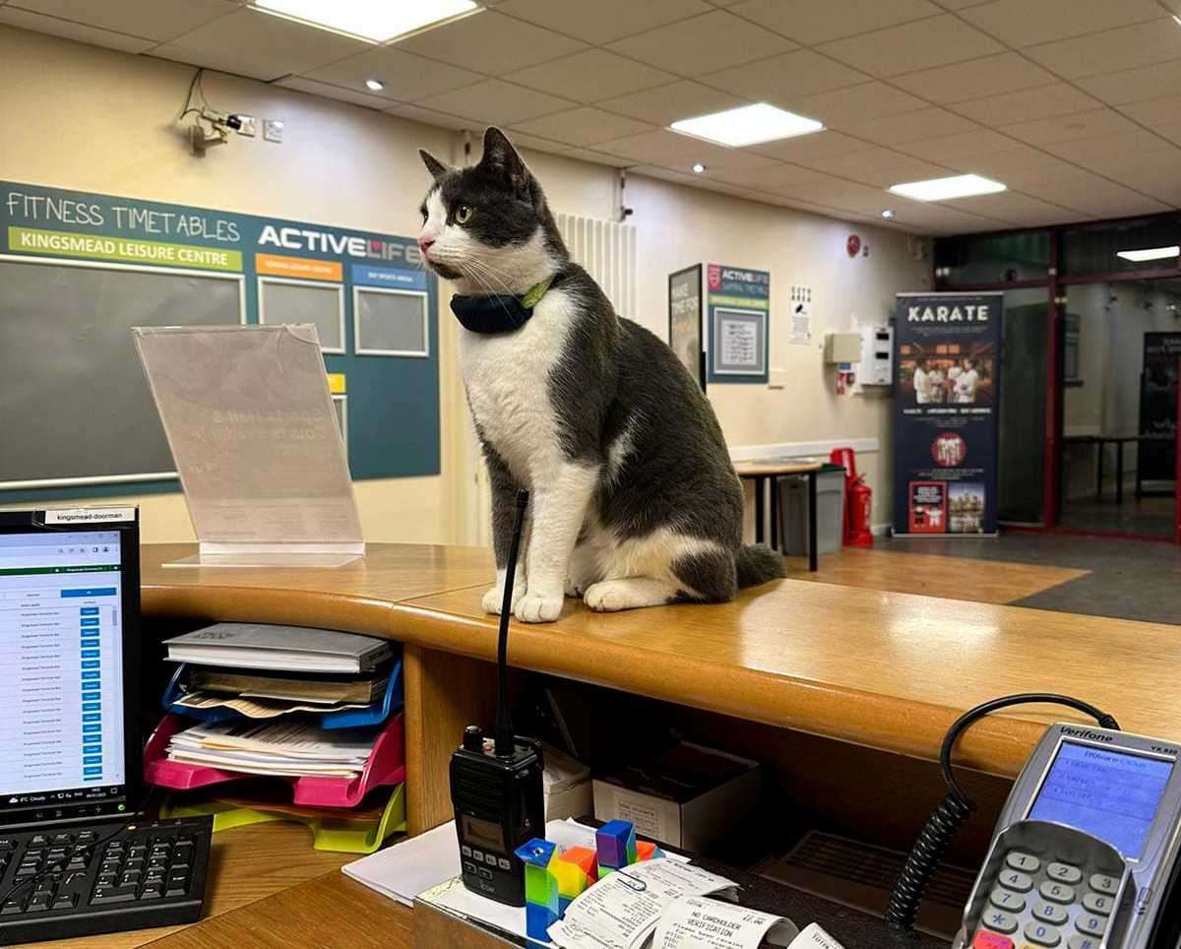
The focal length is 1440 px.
Next: the pink paper tray or the coiled phone cable seen at (x=959, y=806), which is closer to the camera? Reply in plain English.
Answer: That would be the coiled phone cable.
How far does the cardboard box under counter seen at (x=683, y=796) lie from the point of view of this shot? Reply in plain English.
Answer: The cardboard box under counter seen at (x=683, y=796) sits about 1.42 metres away.
At what distance from the camera does the handheld two-way radio appear? Reply in plain English.
Answer: Maybe 1.25 metres.
